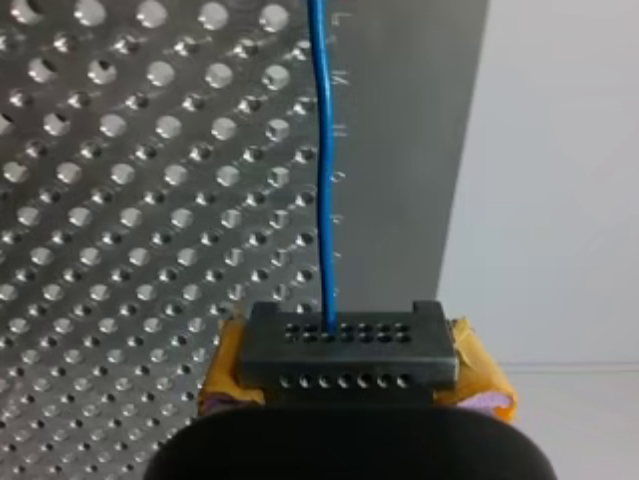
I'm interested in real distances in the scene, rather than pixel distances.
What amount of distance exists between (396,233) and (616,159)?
0.127 m

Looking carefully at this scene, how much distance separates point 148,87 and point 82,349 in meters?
0.139

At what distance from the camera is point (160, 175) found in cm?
23.8

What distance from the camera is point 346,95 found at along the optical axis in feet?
0.727

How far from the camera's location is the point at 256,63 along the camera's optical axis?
0.214 m

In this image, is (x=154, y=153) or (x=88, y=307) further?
(x=88, y=307)

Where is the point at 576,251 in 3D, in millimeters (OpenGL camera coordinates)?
(142, -6, -330)

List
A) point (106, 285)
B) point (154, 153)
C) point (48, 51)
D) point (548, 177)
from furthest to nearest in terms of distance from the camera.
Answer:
1. point (548, 177)
2. point (106, 285)
3. point (154, 153)
4. point (48, 51)

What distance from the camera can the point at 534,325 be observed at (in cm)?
36.0

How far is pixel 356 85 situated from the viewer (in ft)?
0.719

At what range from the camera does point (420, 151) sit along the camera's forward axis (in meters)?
0.235

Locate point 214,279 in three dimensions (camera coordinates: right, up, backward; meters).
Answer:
(-0.047, -0.017, -0.270)

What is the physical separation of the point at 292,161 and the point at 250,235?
4.0cm

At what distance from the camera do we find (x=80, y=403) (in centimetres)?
31.2

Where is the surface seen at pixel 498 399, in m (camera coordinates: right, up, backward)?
(0.034, -0.030, -0.112)

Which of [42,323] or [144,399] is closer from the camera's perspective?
[42,323]

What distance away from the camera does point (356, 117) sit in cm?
22.6

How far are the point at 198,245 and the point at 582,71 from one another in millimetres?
187

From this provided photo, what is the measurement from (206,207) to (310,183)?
0.044 meters

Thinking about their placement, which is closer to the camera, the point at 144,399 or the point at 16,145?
the point at 16,145

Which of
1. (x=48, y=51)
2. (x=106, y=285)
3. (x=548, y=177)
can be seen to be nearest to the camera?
(x=48, y=51)

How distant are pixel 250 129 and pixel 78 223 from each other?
0.083m

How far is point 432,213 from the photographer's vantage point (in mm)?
252
